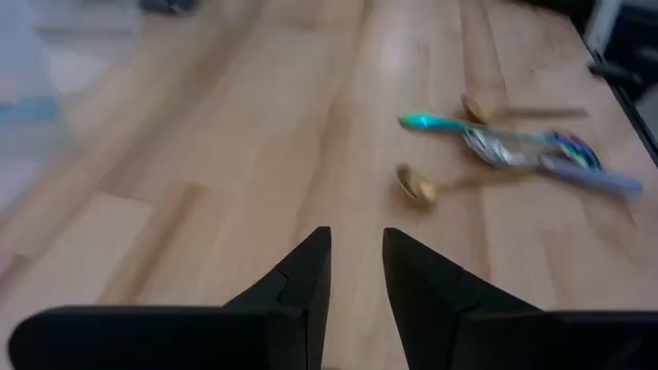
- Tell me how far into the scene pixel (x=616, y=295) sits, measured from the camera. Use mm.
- 238 millimetres
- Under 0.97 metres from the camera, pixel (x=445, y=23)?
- yes
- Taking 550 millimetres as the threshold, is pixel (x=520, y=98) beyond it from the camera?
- no
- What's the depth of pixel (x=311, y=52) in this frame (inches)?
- 14.3 inches
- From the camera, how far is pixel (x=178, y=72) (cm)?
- 30.4 centimetres
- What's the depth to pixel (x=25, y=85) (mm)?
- 261 millimetres
